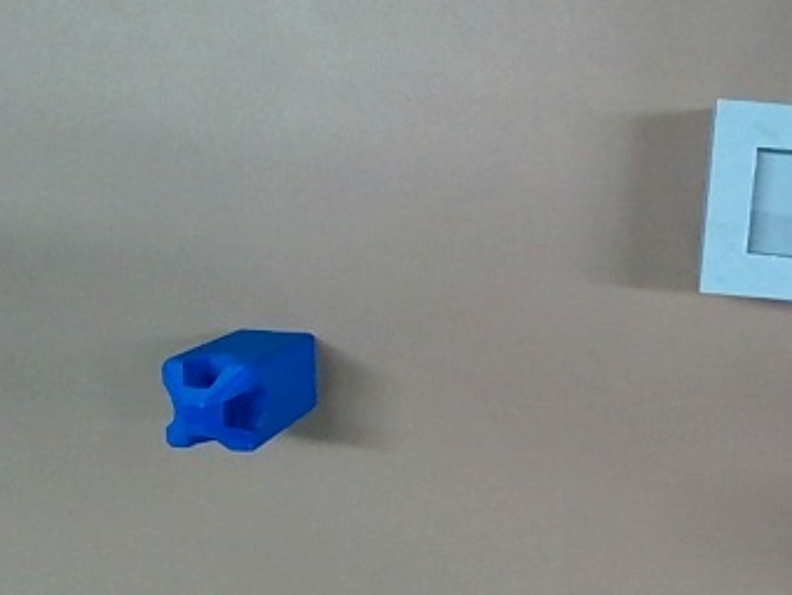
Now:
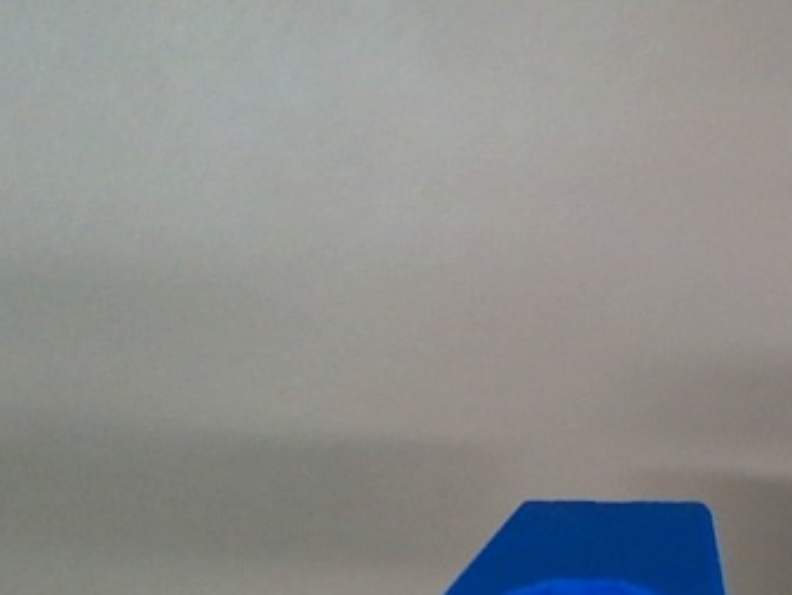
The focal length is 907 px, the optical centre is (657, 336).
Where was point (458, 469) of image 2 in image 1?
[335, 281]
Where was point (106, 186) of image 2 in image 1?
[110, 88]
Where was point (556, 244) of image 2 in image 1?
[398, 137]
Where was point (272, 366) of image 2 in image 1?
[217, 210]
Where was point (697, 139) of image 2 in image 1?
[487, 72]
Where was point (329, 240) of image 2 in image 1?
[253, 128]
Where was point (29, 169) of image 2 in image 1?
[60, 75]
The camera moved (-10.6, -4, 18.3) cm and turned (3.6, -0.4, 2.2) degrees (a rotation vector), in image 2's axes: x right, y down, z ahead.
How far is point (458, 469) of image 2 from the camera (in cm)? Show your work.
Match in image 1: (335, 281)
Lens distortion: small
With the camera's turn undone = (335, 281) rotated by (-3.6, 0.4, -2.2) degrees = (342, 350)
Parallax in y = 350 - 469 = -119 px
Pixels from centre = 350 - 336 = 14 px
Depth = (focal length * move down - pixels from centre * move ahead) / parallax = (907 * (-4) - 14 * 18.3) / (-119) = (-3628 - 256.2) / (-119) = -3884.2 / (-119) = 32.6 cm
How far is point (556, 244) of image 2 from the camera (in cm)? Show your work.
Match in image 1: (398, 137)
Lens distortion: small
With the camera's turn undone = (398, 137) rotated by (-3.6, 0.4, -2.2) degrees = (401, 206)
Parallax in x = 401 - 556 = -155 px
Pixels from centre = 401 - 657 = -256 px
Depth = (focal length * move right - pixels from centre * move ahead) / parallax = (907 * (-10.6) - (-256) * 18.3) / (-155) = (-9614.2 - (-4684.8)) / (-155) = -4929.4 / (-155) = 31.8 cm
